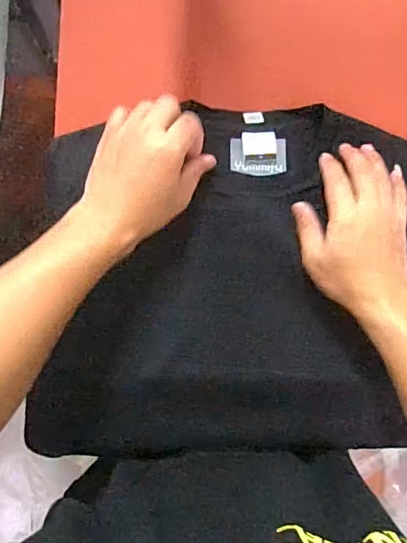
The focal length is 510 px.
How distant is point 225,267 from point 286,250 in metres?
0.063

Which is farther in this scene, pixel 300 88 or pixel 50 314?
pixel 300 88

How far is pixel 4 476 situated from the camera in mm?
775

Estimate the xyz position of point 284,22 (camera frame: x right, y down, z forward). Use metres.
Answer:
(0.086, -0.261, 0.530)

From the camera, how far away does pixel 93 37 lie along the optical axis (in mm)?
531

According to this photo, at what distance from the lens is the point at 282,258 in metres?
0.503

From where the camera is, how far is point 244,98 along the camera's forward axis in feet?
1.743

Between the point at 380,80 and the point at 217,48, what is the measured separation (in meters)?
0.175

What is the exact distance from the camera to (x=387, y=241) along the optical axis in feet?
1.416

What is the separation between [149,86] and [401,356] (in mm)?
366

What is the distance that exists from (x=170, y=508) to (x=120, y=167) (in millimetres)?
311

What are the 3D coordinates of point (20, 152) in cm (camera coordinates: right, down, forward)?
(-26.4, -17.3, 77.5)

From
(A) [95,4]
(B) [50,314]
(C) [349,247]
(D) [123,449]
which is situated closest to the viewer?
(B) [50,314]

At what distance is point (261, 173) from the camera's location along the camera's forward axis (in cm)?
50.7

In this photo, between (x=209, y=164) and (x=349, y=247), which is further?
(x=209, y=164)

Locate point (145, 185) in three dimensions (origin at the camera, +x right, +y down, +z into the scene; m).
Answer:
(-0.046, -0.069, 0.418)

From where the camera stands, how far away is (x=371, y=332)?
0.414 m

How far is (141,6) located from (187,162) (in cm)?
19.6

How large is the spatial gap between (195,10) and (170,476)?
0.470 meters

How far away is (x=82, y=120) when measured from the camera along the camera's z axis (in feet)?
1.703

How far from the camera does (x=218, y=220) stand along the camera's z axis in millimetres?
505

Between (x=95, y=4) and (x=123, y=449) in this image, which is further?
(x=95, y=4)

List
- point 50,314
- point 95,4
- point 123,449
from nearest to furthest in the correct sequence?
point 50,314 < point 123,449 < point 95,4
